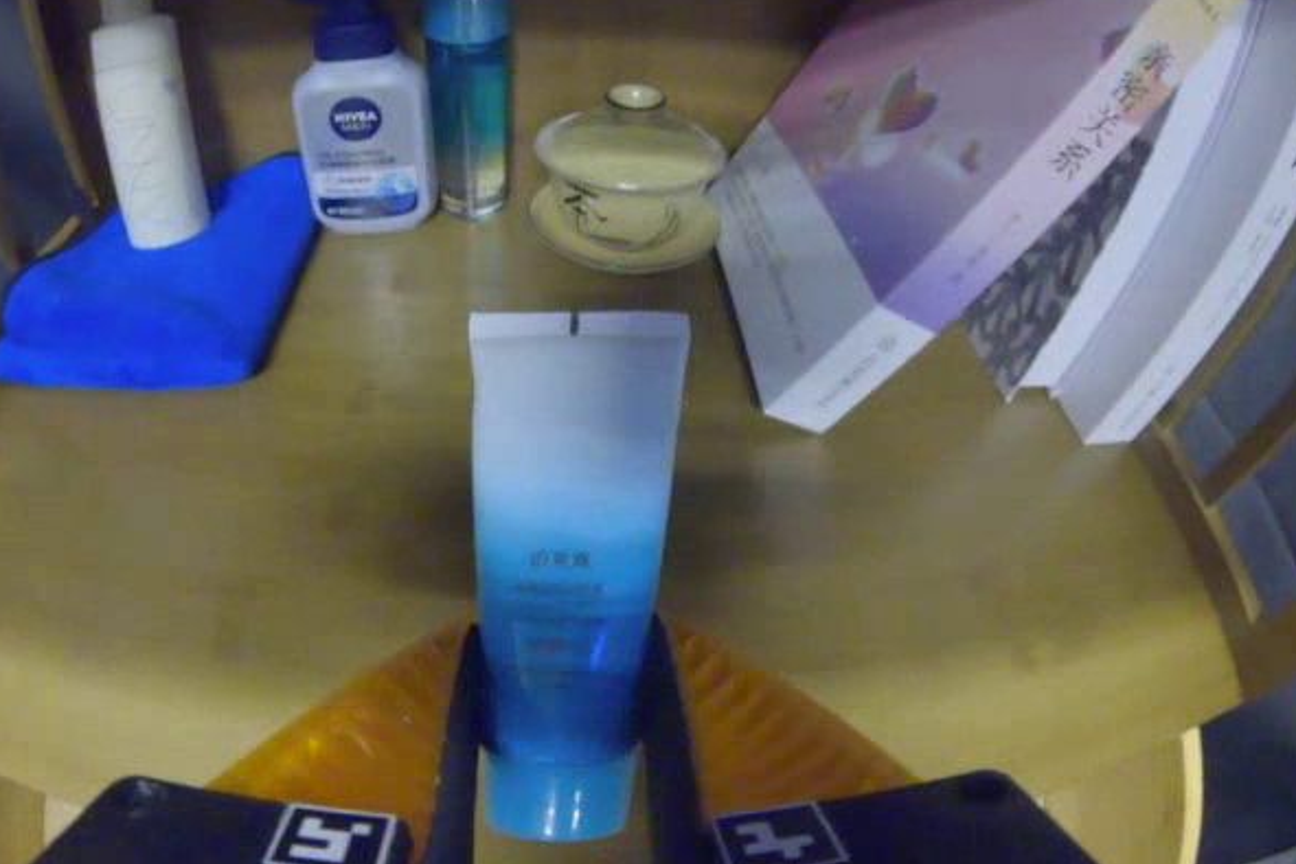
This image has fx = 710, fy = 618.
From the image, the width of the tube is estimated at 0.031 m.
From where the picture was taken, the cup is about 0.272 m away.
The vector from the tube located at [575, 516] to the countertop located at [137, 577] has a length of 0.166 m.
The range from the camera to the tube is 0.112 m.
